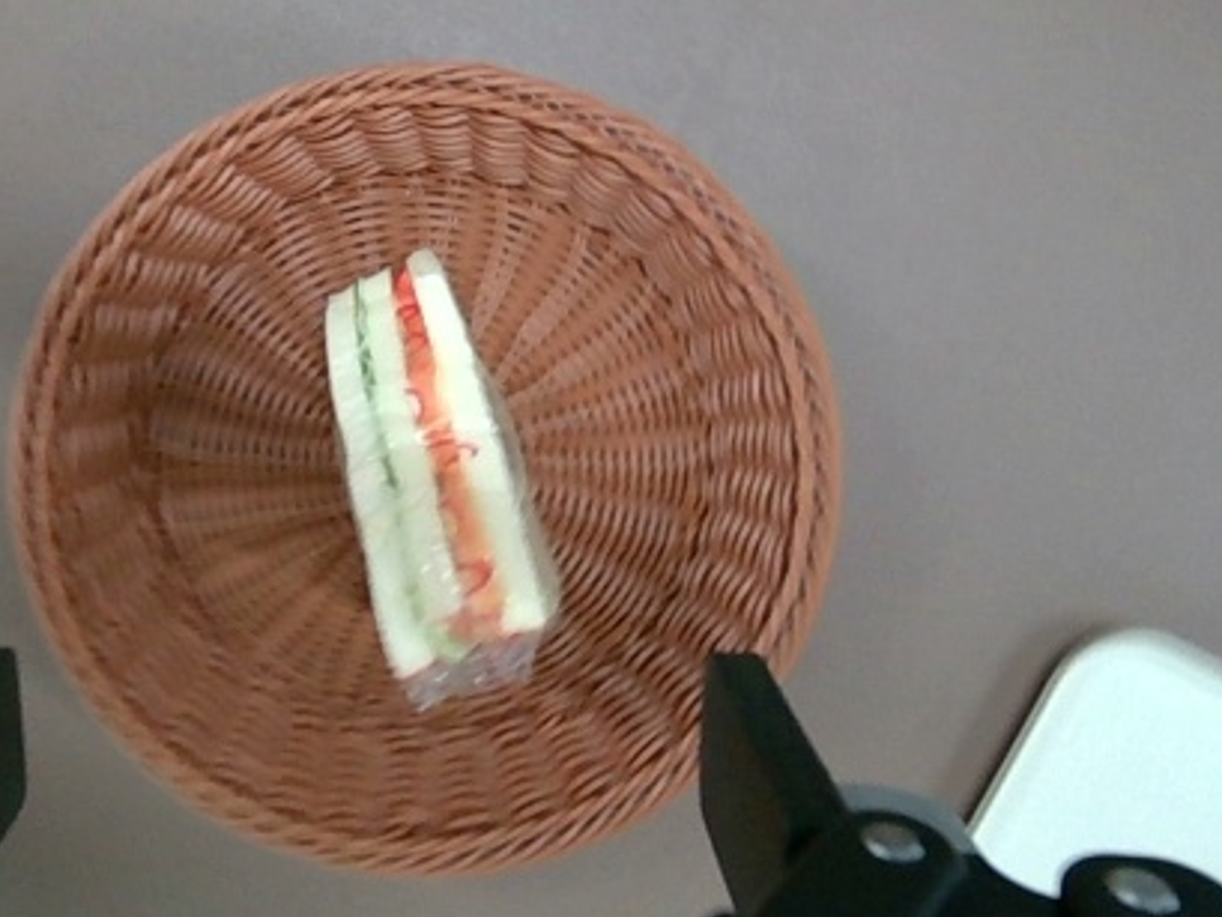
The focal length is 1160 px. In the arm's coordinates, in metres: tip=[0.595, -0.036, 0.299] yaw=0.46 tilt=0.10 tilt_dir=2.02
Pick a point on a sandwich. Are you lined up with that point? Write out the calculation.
Sandwich: at (434, 479)
Spot straight below the gripper: (415, 419)
Error right in the picture ≈ 0.006 m
Error up in the picture ≈ -0.017 m
Picture right, in the arm's axes = (cos(yaw), sin(yaw)) = (cos(0.46), sin(0.46)) = (0.896, 0.444)
Picture up, in the arm's axes = (-sin(yaw), cos(yaw)) = (-0.444, 0.896)
Move = error right · picture right + error up · picture up = 0.006 · (0.896, 0.444) + (-0.017) · (-0.444, 0.896) = (0.013, -0.013) m
Goal = tip + move = (0.595, -0.036) + (0.013, -0.013) = (0.608, -0.049) m
Distance to move = √(0.013² + (-0.013)²) = 0.018 m
Lined up (within 0.02 m)? 0.018 < 0.02, so yes
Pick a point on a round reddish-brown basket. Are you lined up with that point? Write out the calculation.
Round reddish-brown basket: at (153, 464)
Spot straight below the gripper: (415, 419)
Error right in the picture ≈ -0.104 m
Error up in the picture ≈ -0.028 m
Picture right, in the arm's axes = (cos(yaw), sin(yaw)) = (cos(0.46), sin(0.46)) = (0.896, 0.444)
Picture up, in the arm's axes = (-sin(yaw), cos(yaw)) = (-0.444, 0.896)
Move = error right · picture right + error up · picture up = -0.104 · (0.896, 0.444) + (-0.028) · (-0.444, 0.896) = (-0.081, -0.071) m
Goal = tip + move = (0.595, -0.036) + (-0.081, -0.071) = (0.514, -0.107) m
Distance to move = √((-0.081)² + (-0.071)²) = 0.108 m
Lined up (within 0.02 m)? 0.108 ≥ 0.02, so no
